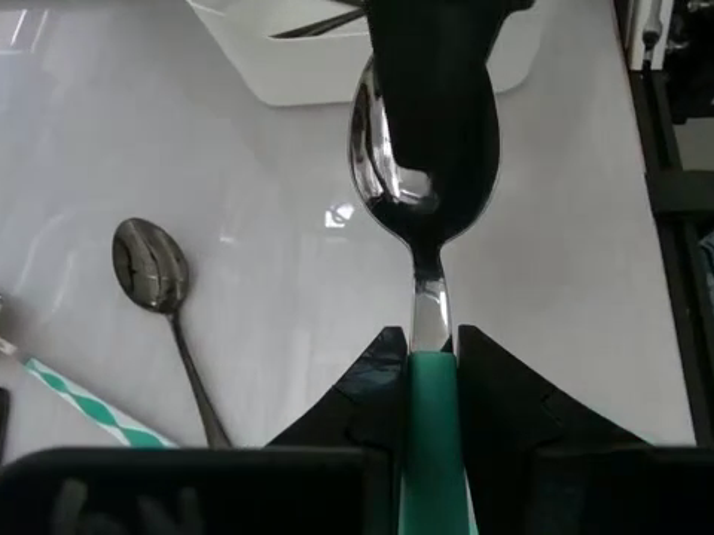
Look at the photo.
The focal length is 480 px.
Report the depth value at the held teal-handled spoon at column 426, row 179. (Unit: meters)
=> 0.113 m
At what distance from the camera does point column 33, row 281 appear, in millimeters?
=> 308 mm
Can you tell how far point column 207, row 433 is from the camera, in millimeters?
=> 255 mm
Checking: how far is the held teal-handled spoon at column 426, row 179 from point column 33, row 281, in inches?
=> 11.6 in
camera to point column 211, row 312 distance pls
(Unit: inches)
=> 11.2 in
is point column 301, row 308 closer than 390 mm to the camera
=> yep
